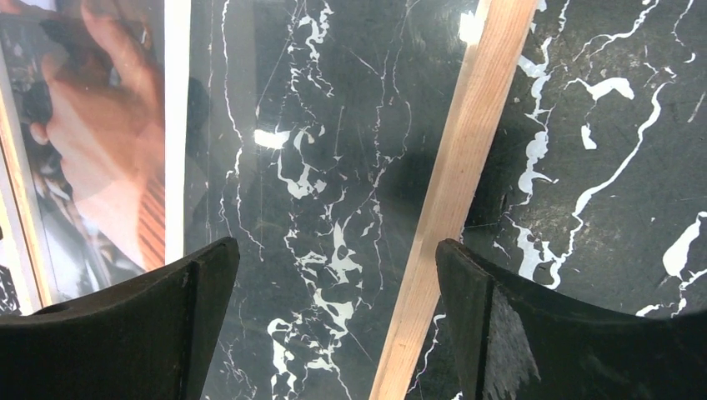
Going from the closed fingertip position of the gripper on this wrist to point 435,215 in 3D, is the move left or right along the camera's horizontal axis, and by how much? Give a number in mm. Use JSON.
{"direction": "right", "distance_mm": 48}

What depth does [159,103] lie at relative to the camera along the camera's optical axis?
0.700 feet

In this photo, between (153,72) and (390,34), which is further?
(153,72)

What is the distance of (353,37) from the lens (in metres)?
0.17

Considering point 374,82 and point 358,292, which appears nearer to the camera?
point 374,82

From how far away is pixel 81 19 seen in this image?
21.3 centimetres

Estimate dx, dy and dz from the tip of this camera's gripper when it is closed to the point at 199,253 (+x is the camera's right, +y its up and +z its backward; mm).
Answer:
(-44, 1, 28)

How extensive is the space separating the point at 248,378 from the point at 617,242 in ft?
0.86

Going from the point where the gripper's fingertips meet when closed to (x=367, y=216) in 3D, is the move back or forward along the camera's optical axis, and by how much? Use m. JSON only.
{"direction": "forward", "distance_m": 0.049}

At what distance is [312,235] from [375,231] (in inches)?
1.57

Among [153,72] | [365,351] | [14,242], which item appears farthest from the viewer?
[14,242]

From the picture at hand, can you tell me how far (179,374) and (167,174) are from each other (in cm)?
16.3

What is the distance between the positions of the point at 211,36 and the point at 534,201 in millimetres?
186

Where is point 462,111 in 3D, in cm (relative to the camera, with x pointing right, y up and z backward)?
(4.8, 4.1, -15.8)

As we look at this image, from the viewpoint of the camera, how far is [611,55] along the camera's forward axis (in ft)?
0.46

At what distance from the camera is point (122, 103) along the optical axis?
22.3cm

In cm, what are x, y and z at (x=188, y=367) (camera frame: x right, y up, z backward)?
(-4.8, -4.7, -10.3)

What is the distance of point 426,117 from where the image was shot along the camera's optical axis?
17.1 cm

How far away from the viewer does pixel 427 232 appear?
18.2 cm

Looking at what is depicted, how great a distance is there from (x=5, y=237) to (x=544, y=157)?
43.1 centimetres

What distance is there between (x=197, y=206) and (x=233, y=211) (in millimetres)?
28

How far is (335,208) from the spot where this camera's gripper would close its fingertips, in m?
0.06

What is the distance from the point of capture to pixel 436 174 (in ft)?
0.58

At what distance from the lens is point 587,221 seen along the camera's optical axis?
16.3 centimetres

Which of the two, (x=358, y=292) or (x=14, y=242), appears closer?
(x=358, y=292)

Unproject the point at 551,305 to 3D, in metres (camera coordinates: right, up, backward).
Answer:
(0.042, -0.022, -0.077)

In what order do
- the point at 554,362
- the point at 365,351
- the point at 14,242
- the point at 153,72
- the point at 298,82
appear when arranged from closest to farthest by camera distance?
1. the point at 554,362
2. the point at 298,82
3. the point at 153,72
4. the point at 365,351
5. the point at 14,242
